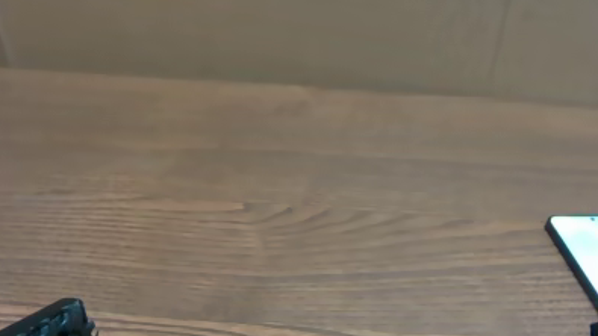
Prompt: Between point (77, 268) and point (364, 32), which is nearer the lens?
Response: point (77, 268)

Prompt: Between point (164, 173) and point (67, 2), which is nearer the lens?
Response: point (164, 173)

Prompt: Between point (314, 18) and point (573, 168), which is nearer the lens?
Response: point (573, 168)

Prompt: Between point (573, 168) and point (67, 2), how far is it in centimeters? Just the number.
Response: 61.3

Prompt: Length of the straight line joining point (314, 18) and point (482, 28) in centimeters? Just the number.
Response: 20.0

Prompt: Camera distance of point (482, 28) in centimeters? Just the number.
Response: 56.4

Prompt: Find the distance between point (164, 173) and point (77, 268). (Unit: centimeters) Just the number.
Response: 12.3

